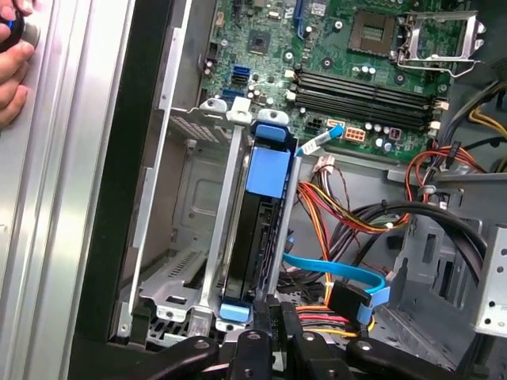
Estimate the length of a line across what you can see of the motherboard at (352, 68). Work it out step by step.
Actual size ≈ 24.2 cm
Opposite edges: (209, 46), (449, 84)
Size in the image = √((449 − 209)² + (84 − 46)²) = 243 px
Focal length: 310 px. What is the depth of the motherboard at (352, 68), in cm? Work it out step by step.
Distance = focal length × actual size ÷ size in the image = 310 × 24.2 ÷ 243 = 30.9 cm
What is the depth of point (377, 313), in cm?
29.7
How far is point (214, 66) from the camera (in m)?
0.31
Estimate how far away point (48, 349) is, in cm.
34.7
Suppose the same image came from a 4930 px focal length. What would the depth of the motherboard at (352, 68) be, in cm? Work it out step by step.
Distance = focal length × actual size ÷ size in the image = 4930 × 24.2 ÷ 243 = 491.0 cm
